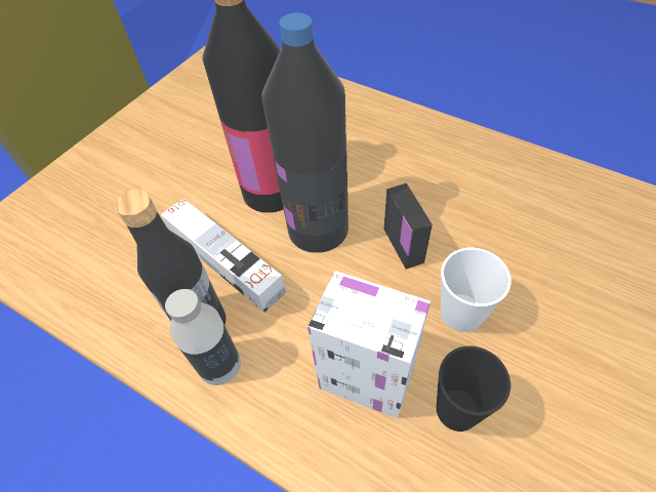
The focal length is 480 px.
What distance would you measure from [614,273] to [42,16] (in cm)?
177.5

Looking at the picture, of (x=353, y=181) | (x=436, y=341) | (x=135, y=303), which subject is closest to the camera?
(x=436, y=341)

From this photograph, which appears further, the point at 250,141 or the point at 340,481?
the point at 250,141

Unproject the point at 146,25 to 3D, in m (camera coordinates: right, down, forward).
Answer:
(-0.962, -1.172, 2.583)

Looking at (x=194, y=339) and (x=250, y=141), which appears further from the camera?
(x=250, y=141)

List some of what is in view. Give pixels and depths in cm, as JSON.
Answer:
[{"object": "bottle", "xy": [308, 138], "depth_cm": 50.0}, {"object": "box", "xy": [366, 341], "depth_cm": 41.2}, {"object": "cup", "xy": [472, 285], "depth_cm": 59.5}]

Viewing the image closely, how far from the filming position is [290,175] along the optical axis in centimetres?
55.2

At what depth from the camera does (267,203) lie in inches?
27.51

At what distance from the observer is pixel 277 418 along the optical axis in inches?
21.23

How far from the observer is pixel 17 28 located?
152.2 centimetres

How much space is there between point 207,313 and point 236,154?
24.2 cm

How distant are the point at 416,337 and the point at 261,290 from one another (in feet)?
0.77

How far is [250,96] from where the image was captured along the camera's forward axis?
55.0 cm

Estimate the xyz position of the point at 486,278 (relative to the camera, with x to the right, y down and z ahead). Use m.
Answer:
(0.193, 0.039, 0.571)

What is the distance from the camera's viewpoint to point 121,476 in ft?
4.21

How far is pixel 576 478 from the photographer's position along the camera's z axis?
19.08 inches

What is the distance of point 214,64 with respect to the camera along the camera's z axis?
52.9 cm

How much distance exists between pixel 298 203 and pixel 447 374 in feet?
0.87
